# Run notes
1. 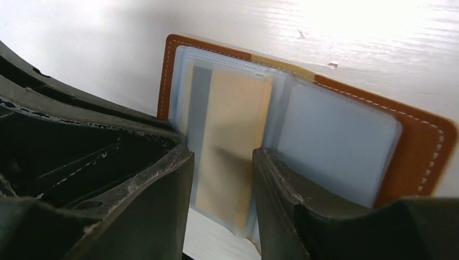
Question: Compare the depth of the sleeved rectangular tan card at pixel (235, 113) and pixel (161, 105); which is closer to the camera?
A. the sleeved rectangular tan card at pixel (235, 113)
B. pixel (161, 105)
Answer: A

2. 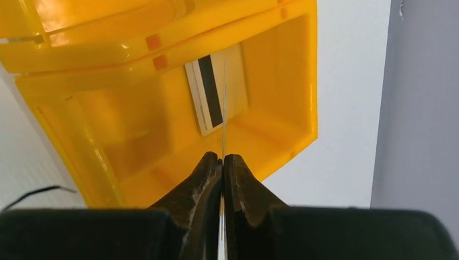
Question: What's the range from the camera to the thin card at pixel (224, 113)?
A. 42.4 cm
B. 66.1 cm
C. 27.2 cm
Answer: C

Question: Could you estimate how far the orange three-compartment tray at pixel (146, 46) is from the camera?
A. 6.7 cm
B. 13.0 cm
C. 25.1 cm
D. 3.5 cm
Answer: B

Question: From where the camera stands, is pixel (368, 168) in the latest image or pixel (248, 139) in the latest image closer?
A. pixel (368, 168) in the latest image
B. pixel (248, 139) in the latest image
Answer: B

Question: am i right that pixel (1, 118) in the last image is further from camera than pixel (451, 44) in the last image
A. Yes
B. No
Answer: B

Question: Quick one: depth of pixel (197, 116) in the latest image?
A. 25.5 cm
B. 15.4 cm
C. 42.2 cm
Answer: A

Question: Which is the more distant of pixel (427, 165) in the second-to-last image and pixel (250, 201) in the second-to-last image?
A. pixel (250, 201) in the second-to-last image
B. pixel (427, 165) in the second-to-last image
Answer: A

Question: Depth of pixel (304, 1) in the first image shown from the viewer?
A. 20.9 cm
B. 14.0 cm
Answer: B

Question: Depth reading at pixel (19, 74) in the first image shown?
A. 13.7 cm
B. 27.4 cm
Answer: A

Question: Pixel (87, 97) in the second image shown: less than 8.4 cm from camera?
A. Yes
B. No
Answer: B

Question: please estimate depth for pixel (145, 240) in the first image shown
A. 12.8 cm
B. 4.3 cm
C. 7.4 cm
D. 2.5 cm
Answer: C

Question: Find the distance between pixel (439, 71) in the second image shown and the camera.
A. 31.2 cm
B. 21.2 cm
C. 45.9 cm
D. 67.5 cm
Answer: C

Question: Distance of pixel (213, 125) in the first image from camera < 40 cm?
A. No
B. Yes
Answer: B

